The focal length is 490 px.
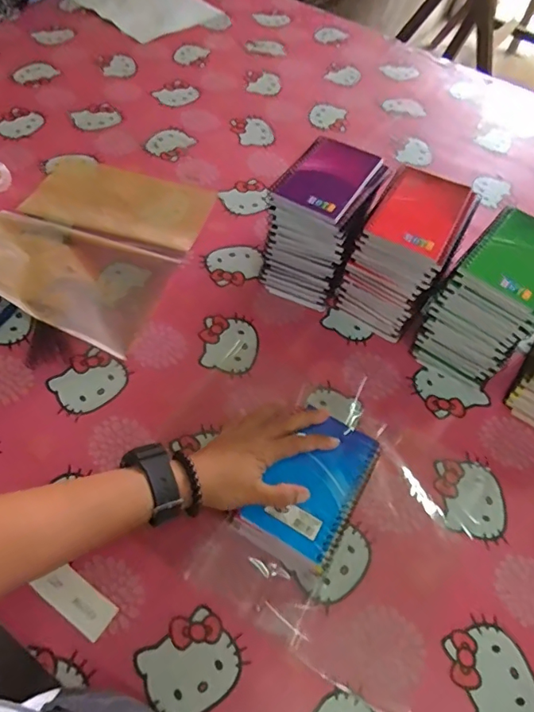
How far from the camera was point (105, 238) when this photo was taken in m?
0.671

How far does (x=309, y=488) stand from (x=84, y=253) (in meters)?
0.423

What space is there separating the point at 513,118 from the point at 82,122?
79.0cm

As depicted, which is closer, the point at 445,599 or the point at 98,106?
the point at 445,599

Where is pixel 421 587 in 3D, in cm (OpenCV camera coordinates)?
(14.7, 22.0, 46.7)

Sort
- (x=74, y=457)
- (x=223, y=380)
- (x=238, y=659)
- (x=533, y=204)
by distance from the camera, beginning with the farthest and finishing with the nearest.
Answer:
(x=533, y=204) → (x=223, y=380) → (x=74, y=457) → (x=238, y=659)

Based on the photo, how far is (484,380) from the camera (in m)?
0.573

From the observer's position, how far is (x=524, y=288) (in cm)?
48.2

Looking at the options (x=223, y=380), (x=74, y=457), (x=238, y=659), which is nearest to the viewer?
(x=238, y=659)

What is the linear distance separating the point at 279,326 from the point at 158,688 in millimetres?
396

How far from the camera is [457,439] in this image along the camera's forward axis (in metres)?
0.558

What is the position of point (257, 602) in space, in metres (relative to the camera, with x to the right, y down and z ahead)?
(-0.008, 0.226, 0.451)

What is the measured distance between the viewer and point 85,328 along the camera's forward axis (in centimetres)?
59.0

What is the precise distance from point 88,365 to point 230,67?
0.704 meters

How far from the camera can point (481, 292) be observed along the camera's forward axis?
19.58 inches

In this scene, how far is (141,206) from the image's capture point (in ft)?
2.451

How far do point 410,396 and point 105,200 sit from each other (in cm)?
52.3

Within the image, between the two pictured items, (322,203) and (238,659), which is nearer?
(238,659)

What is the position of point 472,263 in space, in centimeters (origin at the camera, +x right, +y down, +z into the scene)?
(20.6, -9.3, 49.5)

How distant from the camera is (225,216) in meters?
0.732

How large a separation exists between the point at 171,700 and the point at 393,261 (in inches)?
18.11

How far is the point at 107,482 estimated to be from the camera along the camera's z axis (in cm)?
38.7

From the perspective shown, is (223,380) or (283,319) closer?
(223,380)
